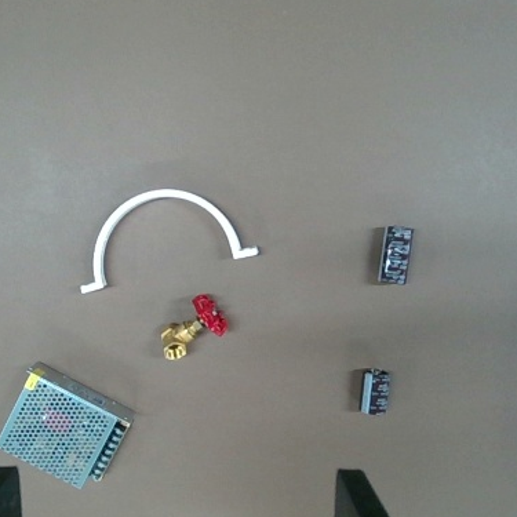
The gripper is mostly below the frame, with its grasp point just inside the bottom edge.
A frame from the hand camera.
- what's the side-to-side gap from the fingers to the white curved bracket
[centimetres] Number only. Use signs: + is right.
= 4.0
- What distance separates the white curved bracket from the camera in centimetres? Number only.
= 58.0
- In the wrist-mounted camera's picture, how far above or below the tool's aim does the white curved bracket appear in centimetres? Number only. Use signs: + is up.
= 7.3
